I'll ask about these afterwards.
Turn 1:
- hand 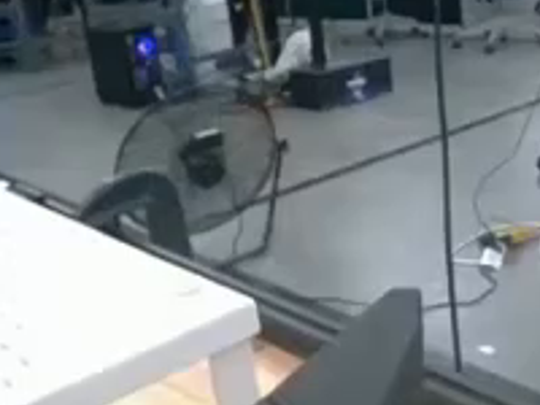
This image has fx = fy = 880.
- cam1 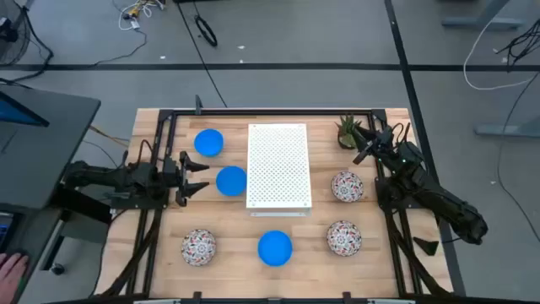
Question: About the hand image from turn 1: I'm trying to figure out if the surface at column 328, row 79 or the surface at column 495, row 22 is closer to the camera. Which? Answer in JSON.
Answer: {"result": "surface at column 328, row 79"}

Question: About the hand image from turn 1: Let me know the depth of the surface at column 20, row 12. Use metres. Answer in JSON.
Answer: {"result_m": 4.93}

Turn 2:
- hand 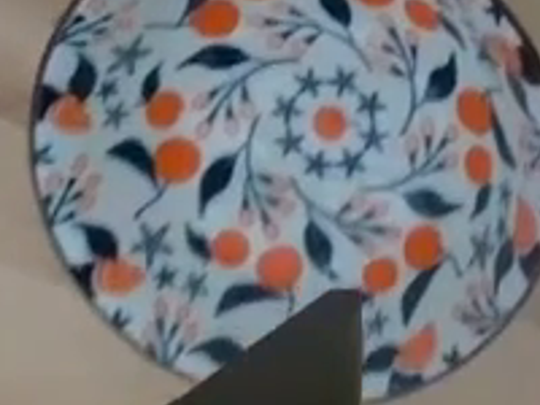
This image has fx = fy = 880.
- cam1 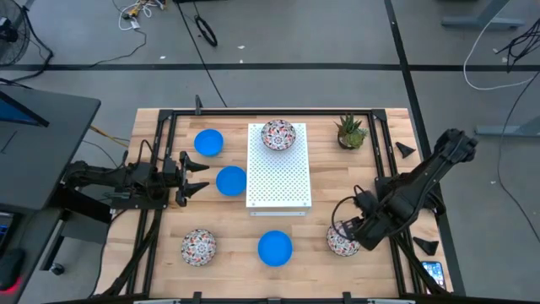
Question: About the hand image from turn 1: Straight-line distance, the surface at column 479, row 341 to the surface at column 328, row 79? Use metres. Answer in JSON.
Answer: {"result_m": 1.92}

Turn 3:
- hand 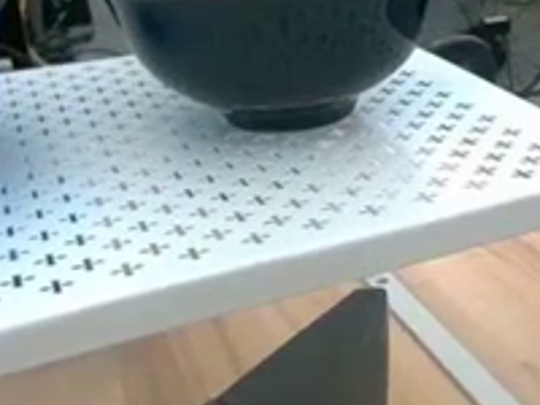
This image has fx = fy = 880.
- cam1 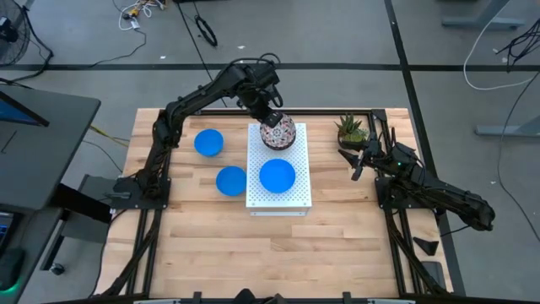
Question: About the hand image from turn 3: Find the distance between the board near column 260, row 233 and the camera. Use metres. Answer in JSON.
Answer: {"result_m": 0.24}

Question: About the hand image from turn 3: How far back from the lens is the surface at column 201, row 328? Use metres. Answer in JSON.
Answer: {"result_m": 0.46}

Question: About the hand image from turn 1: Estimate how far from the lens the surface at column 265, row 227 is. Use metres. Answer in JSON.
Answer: {"result_m": 2.77}

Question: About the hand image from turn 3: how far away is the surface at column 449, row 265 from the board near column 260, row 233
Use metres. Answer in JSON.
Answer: {"result_m": 0.27}

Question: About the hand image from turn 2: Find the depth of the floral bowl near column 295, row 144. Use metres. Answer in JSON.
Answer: {"result_m": 0.24}

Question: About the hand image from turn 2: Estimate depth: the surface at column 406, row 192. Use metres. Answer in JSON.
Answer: {"result_m": 0.24}

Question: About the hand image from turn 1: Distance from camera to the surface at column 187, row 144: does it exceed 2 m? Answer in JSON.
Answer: {"result": true}

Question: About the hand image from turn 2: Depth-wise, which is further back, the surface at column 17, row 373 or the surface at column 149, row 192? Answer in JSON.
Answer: {"result": "surface at column 17, row 373"}

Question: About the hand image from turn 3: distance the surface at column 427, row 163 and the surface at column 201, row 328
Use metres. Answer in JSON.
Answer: {"result_m": 0.22}

